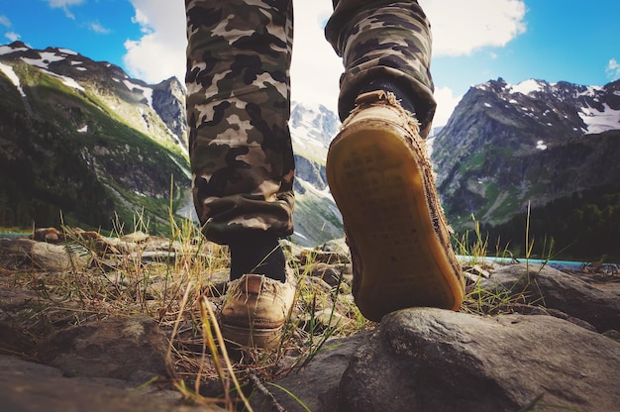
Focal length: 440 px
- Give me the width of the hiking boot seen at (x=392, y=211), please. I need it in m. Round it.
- Just about 0.13 meters.
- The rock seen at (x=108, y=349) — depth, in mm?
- About 540 millimeters.
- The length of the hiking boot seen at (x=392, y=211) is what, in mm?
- Roughly 293 millimeters at its longest.
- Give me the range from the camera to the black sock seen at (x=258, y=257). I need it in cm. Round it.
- Approximately 67 centimeters.
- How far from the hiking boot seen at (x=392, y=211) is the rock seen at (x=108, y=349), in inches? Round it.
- Looks like 16 inches.
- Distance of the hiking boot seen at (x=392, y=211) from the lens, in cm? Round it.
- I'd say 58 centimeters.
